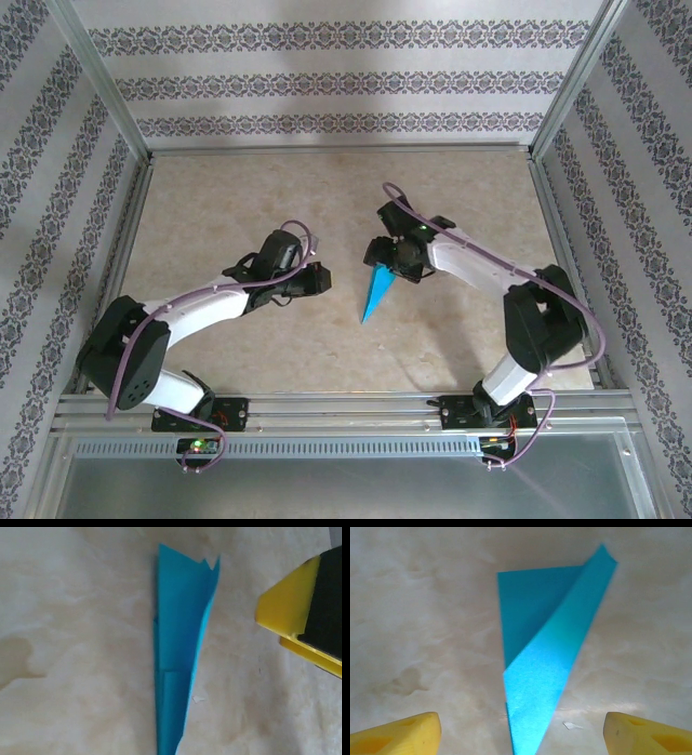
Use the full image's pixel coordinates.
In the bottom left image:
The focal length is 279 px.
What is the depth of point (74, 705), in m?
0.174
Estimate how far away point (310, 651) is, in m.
0.191
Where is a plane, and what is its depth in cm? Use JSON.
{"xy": [178, 644], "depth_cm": 23.1}
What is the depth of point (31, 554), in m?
0.161
